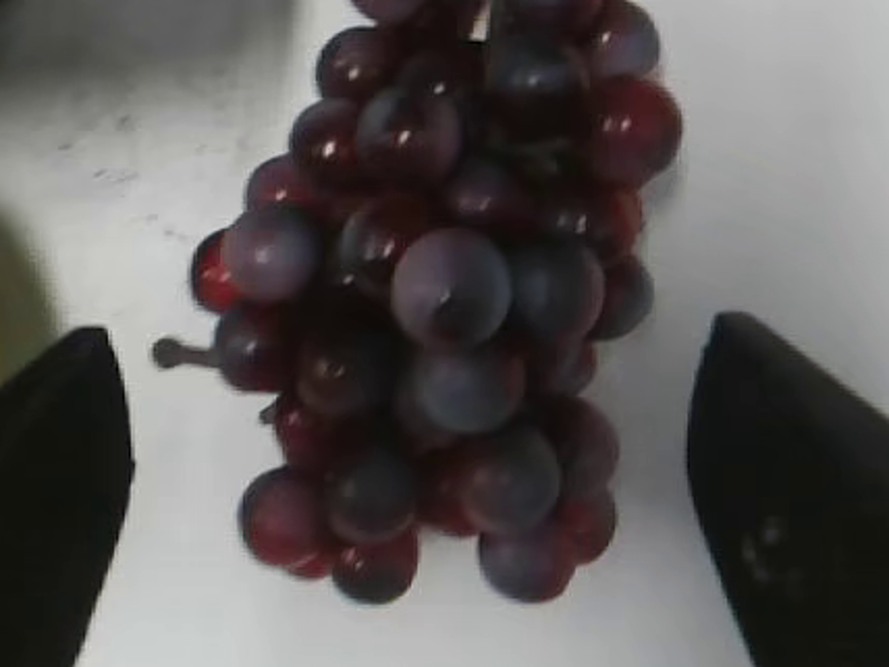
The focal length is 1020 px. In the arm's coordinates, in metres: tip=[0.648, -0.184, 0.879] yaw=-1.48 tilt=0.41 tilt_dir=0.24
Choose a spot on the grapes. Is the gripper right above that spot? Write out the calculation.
Grapes: at (466, 210)
Going straight down, the gripper lands at: (428, 358)
Gap right in the image ≈ 0.005 m
Gap up in the image ≈ 0.022 m
Image right, in the arm's axes = (cos(yaw), sin(yaw)) = (cos(-1.48), sin(-1.48)) = (0.091, -0.996)
Image up, in the arm's axes = (-sin(yaw), cos(yaw)) = (0.996, 0.091)
Move = gap right · image right + gap up · image up = 0.005 · (0.091, -0.996) + 0.022 · (0.996, 0.091) = (0.022, -0.003) m
New position = tip + move = (0.648, -0.184) + (0.022, -0.003) = (0.670, -0.187) m
Length of the move = √(0.022² + (-0.003)²) = 0.022 m
Lined up (within 0.02 m)? 0.022 ≥ 0.02, so no
